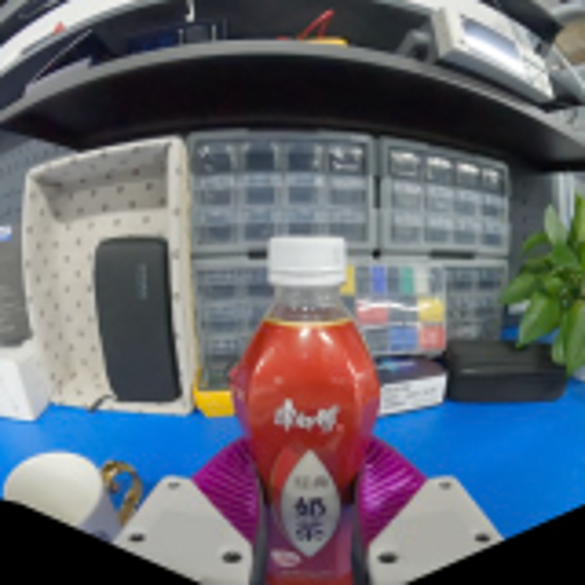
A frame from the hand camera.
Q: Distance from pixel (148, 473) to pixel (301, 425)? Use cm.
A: 26.9 centimeters
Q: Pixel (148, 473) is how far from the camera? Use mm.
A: 265 millimeters
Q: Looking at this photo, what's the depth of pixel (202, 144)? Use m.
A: 0.417 meters
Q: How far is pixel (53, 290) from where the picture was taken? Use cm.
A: 39.3 centimeters
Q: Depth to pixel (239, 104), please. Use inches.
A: 17.9 inches
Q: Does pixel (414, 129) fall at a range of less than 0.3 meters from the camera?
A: nope
